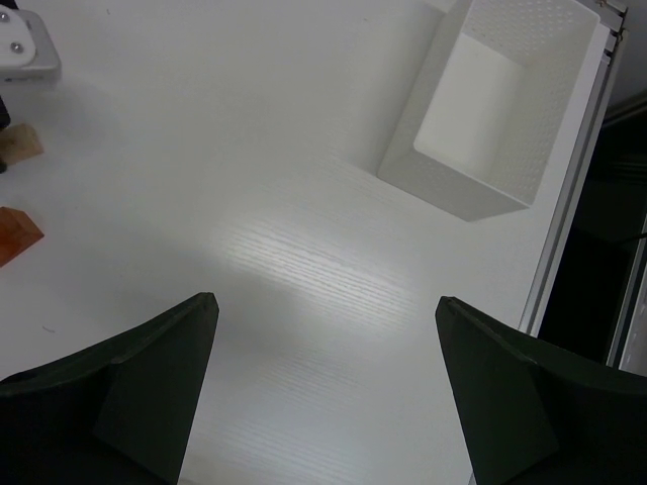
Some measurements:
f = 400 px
side-to-side offset of the white perforated tray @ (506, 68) from fingertips
Answer:
Just about 0.210 m right.
Distance from the jaw tips to the white perforated tray along the approach axis?
Answer:
Roughly 0.373 m ahead of the tips.
